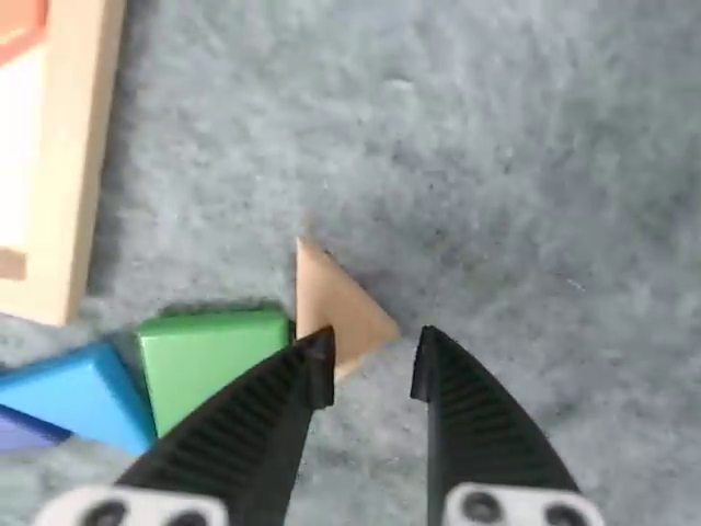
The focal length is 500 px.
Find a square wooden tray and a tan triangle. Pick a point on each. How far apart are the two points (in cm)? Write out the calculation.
Square wooden tray: pixel (49, 197), depth ~ 10.2 cm
Tan triangle: pixel (332, 300), depth ~ 11.8 cm
Offset across the image ~ 6.1 cm
Depth offset = 11.8 - 10.2 = 1.6 cm
Distance = sqrt(offset across the image**2 + depth offset**2) = sqrt(6.1**2 + 1.6**2) = 6.3 cm
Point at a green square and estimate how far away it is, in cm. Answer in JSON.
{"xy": [193, 355], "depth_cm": 12.0}
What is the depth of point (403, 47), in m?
0.101
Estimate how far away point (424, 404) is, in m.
0.138
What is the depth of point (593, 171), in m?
0.110
